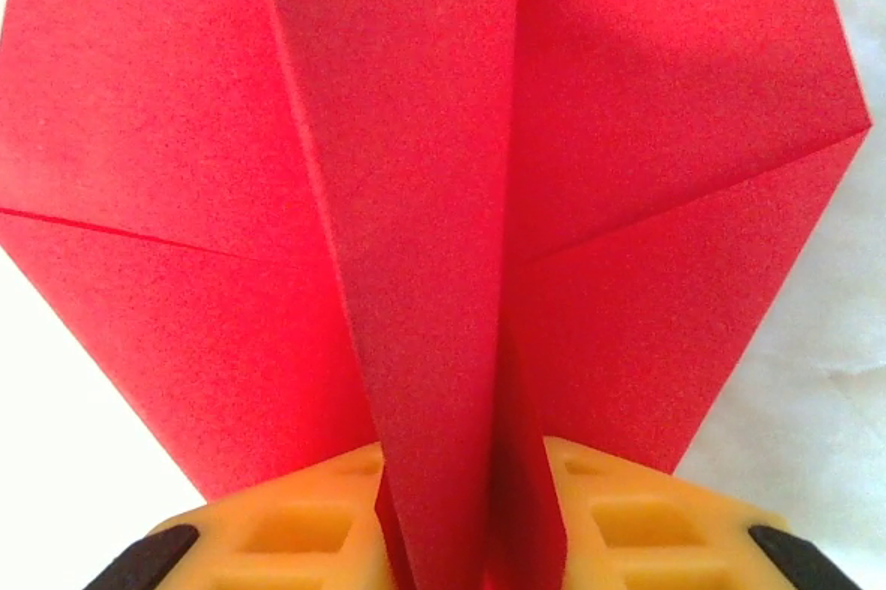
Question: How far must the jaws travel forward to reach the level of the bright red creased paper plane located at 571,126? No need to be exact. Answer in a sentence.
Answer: Ignoring sideways offset, the bright red creased paper plane located at 571,126 is ahead of the fingertips along the gripper's axis by 1 centimeter.

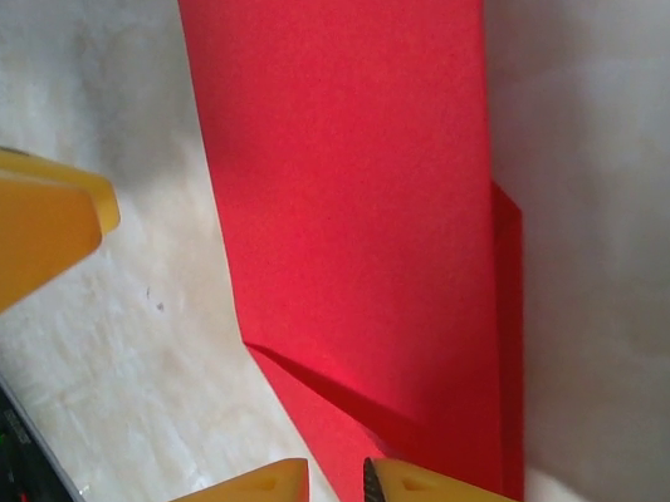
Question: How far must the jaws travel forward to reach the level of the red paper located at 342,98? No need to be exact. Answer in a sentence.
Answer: Ignoring sideways offset, the red paper located at 342,98 is ahead of the fingertips along the gripper's axis by 3 centimeters.

